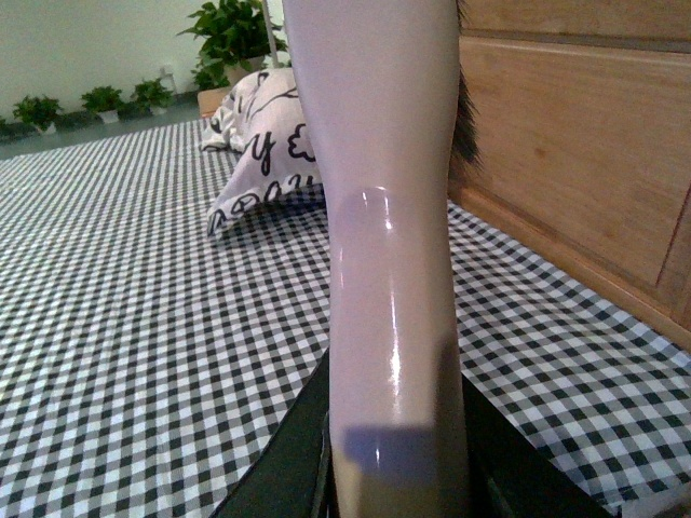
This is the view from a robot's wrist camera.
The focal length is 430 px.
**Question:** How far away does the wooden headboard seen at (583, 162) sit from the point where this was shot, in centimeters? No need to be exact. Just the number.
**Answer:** 47

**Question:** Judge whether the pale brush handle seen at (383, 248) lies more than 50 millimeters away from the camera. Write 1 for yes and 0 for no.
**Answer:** 1

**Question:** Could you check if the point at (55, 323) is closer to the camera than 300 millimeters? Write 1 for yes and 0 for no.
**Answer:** 0

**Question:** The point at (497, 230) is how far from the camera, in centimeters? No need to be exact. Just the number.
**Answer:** 64

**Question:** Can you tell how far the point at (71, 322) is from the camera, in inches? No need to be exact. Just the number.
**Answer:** 22

